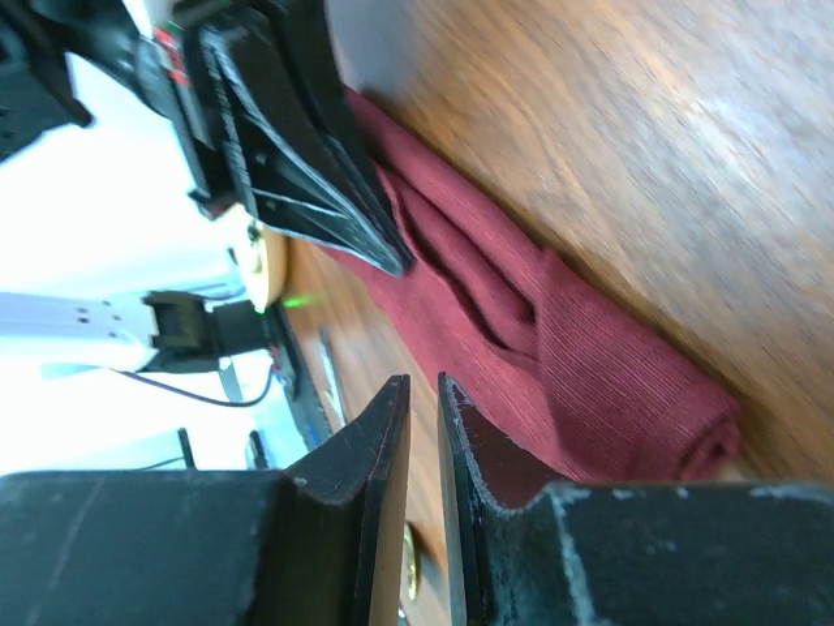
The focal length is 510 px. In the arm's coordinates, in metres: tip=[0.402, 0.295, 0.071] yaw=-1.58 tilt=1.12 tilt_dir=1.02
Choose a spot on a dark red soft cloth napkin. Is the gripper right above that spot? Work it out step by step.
Dark red soft cloth napkin: pixel (563, 371)
Where the gripper would land: (539, 350)
Error right in the image: about 0.020 m
Error up in the image: about 0.004 m
Image right, in the arm's axes = (cos(yaw), sin(yaw)) = (cos(-1.58), sin(-1.58)) = (-0.009, -1.000)
Image up, in the arm's axes = (-sin(yaw), cos(yaw)) = (1.000, -0.009)
Move = error right * image right + error up * image up = 0.020 * (-0.009, -1.000) + 0.004 * (1.000, -0.009) = (0.004, -0.020) m
Target = tip + move = (0.402, 0.295) + (0.004, -0.020) = (0.406, 0.275) m
Length of the move = sqrt(0.004^2 + (-0.020)^2) = 0.02040 m
Lined up (within 0.02 m)? 0.02040 >= 0.02, so no
